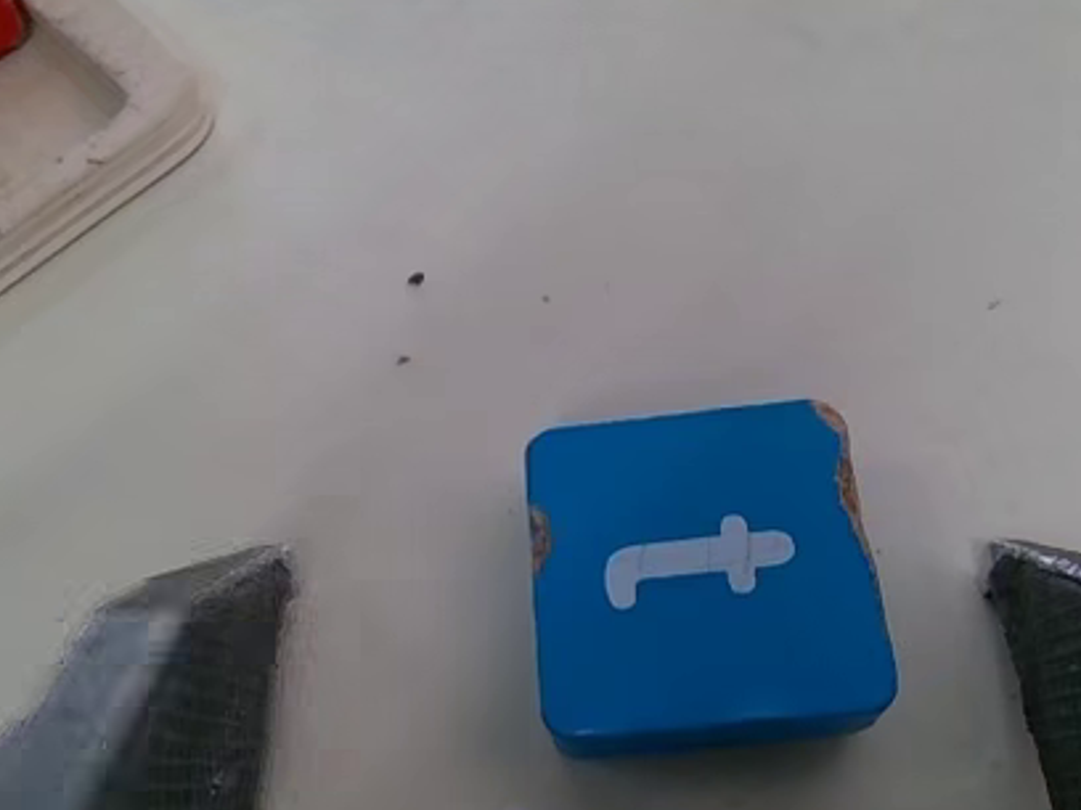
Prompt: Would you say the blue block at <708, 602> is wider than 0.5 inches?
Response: Yes

